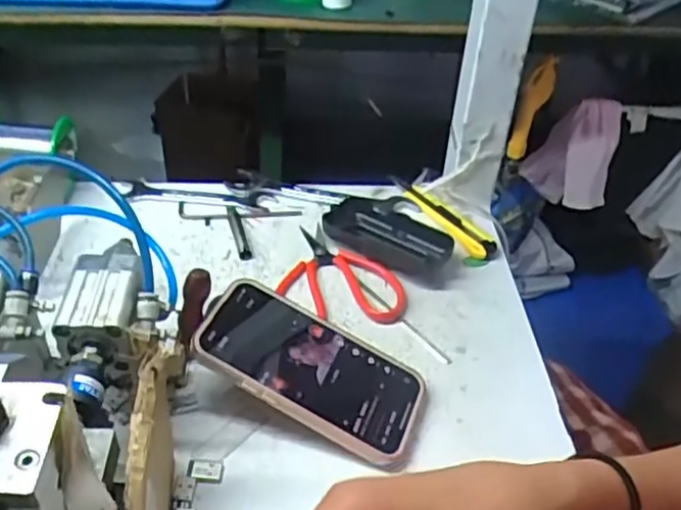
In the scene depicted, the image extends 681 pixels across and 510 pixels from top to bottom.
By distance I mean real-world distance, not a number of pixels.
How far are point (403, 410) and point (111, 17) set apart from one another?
439 millimetres

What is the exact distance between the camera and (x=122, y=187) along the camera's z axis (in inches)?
25.26

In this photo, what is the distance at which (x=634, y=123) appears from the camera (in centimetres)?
90.0

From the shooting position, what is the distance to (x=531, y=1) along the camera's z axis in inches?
20.75

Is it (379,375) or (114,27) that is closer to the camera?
(379,375)

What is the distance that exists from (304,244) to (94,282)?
0.230m

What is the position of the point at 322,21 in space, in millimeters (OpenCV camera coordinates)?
(-18, -222, 640)

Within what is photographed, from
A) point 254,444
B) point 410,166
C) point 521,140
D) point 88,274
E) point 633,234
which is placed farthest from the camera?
point 633,234

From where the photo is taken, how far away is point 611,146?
899mm

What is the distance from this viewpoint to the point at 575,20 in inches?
24.54

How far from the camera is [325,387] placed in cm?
43.6

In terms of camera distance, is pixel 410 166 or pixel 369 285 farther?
pixel 410 166

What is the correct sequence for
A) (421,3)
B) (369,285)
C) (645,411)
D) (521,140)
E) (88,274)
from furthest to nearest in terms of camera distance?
(645,411) > (521,140) > (421,3) > (369,285) > (88,274)

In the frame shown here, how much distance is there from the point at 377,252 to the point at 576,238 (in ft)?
2.059

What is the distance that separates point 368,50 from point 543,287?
0.563m

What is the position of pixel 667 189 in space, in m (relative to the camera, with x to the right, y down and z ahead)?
(0.464, -0.094, 0.985)

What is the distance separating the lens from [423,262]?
1.836 feet

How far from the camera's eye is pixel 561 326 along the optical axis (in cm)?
106.4

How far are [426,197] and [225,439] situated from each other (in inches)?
12.02

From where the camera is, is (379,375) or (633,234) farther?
(633,234)

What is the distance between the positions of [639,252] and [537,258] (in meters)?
0.178

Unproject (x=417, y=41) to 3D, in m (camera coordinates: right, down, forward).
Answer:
(0.073, -0.204, 0.646)

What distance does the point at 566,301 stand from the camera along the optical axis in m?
1.077
